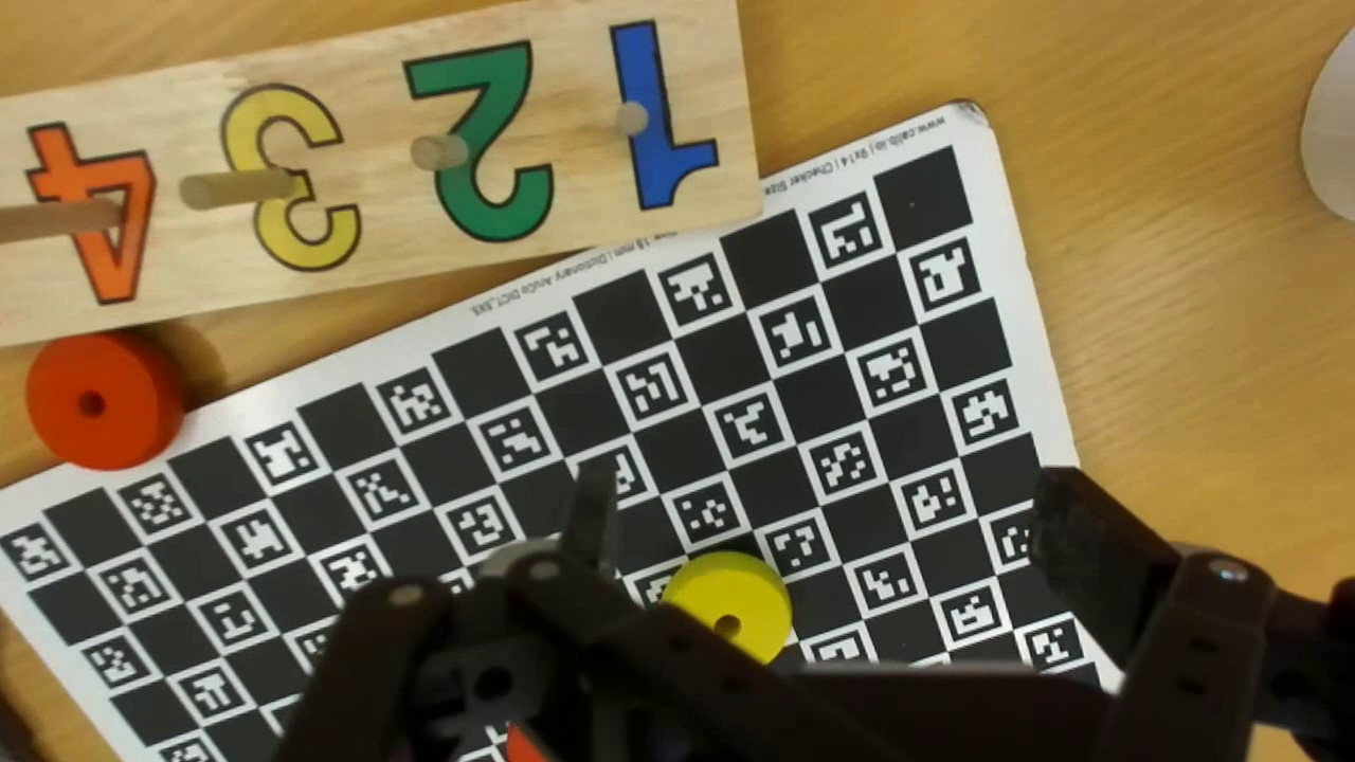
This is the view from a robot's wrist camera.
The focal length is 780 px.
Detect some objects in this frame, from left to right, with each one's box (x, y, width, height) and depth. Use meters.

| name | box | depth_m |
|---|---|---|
| wooden number peg board | [0, 0, 761, 345] | 0.172 |
| checkerboard calibration board | [0, 104, 1115, 658] | 0.205 |
| red wooden disc | [25, 332, 159, 138] | 0.195 |
| yellow wooden disc | [662, 551, 129, 113] | 0.213 |

